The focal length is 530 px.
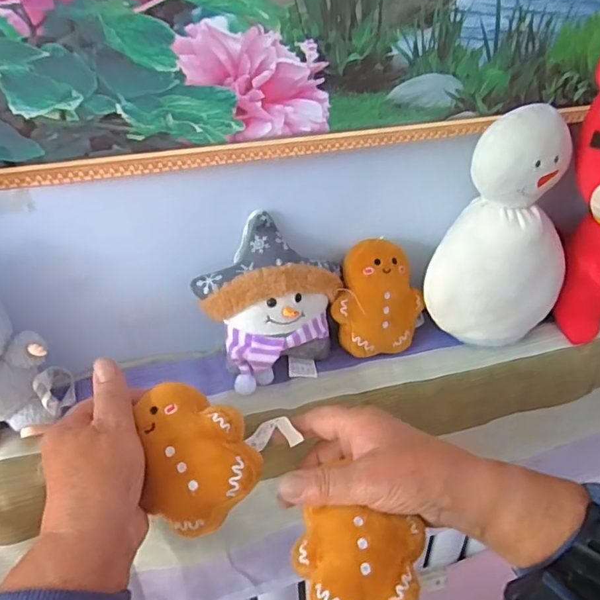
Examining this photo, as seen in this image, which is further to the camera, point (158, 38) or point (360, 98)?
point (360, 98)

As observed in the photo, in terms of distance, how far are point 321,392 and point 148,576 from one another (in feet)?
0.749

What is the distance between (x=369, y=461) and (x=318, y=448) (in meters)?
0.082

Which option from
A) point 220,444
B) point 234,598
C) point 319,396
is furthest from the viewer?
point 234,598

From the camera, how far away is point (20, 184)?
38.3 cm

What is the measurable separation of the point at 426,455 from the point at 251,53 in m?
0.289

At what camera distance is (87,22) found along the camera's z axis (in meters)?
0.345

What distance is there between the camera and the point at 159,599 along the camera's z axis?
1.577 ft

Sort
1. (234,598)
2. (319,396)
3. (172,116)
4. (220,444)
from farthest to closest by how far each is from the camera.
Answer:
(234,598)
(319,396)
(172,116)
(220,444)

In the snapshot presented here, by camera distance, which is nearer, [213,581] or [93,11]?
[93,11]

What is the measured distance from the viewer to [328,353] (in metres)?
0.477

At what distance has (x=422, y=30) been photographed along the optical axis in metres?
0.402

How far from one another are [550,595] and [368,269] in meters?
0.276

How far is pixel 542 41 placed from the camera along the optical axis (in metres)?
0.431

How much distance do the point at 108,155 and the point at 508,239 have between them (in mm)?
309

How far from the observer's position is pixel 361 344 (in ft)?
1.521

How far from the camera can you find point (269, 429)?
1.231 feet

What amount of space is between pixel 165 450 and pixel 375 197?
0.280 m

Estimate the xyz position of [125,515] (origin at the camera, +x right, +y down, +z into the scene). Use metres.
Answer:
(-0.097, 0.121, 0.295)

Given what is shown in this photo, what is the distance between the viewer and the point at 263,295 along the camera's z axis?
0.422 m

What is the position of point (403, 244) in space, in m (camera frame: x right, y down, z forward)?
(0.099, -0.052, 0.506)

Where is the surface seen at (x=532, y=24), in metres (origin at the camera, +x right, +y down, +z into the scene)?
(0.182, -0.212, 0.422)

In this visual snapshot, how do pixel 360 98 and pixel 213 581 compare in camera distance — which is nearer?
pixel 360 98
